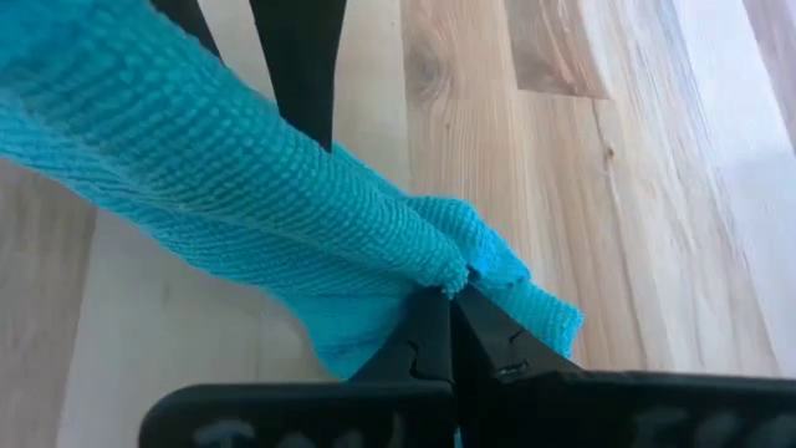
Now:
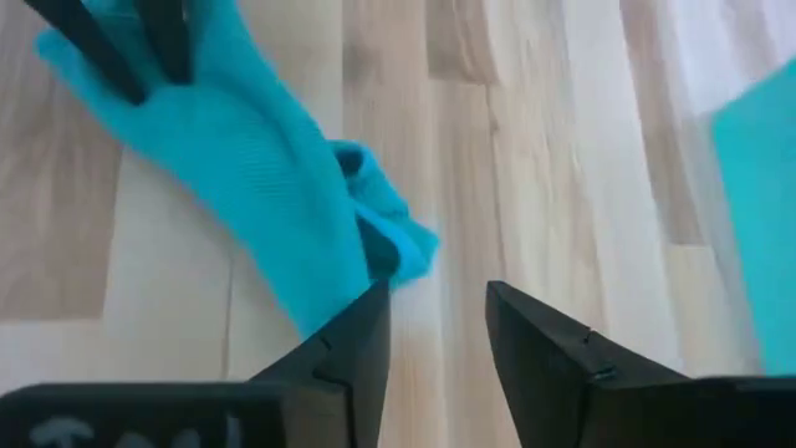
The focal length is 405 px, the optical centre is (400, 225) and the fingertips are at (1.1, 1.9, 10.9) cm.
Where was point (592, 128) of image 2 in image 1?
[733, 149]
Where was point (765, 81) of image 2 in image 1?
out of view
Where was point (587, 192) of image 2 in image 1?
[738, 238]
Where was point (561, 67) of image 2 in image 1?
[684, 71]
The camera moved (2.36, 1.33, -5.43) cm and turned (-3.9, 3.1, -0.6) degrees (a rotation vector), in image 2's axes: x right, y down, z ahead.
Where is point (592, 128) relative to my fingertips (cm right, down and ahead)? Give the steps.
In image 1: (733, 149)
Lens distortion: small
With the camera's turn undone = (733, 149) rotated by (3.9, -3.1, 0.6) degrees = (703, 127)
Shift in x = 703 - 592 = 111 px
Pixels from centre = 703 - 400 = 303 px
Depth = (focal length * move right - pixels from centre * move ahead) / shift = (405 * 2.36 - 303 * (-5.43)) / 111 = (955.8 - (-1645.29)) / 111 = 2601.09 / 111 = 23.4 cm
Right of the camera ~ 11.3 cm
Down from the camera ~ -5.7 cm
Offset = (right, down, depth) - fingertips = (11.3, -5.7, 23.4) - (1.1, 1.9, 10.9) = (10.2, -7.6, 12.5) cm
Between the fingers? no
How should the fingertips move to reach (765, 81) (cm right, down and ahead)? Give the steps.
In image 1: out of view, so can't triangulate
Depth by eye ~ 22.3 cm
Right of the camera ~ 20.4 cm
Down from the camera ~ -8.0 cm
Offset = (right, down, depth) - fingertips = (20.4, -8.0, 22.3) - (1.1, 1.9, 10.9) = (19.3, -9.9, 11.4) cm
Between the fingers? no
